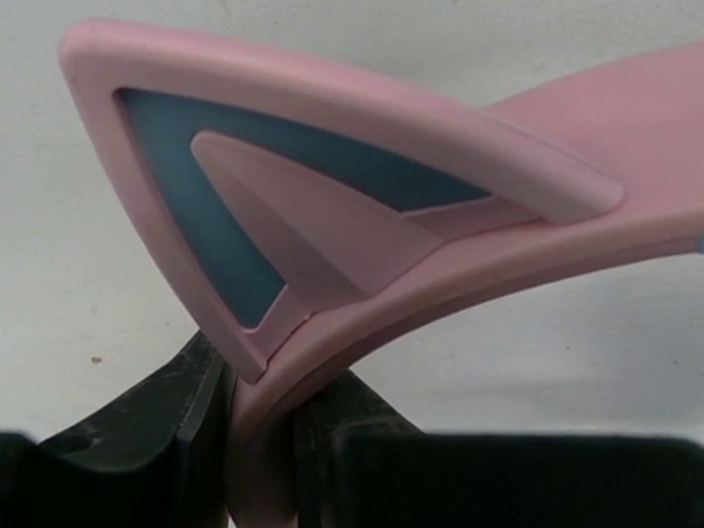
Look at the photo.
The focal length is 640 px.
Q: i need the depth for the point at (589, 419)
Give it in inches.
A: 12.1
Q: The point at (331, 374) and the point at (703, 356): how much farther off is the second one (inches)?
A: 7.7
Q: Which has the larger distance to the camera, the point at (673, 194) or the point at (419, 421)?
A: point at (419, 421)
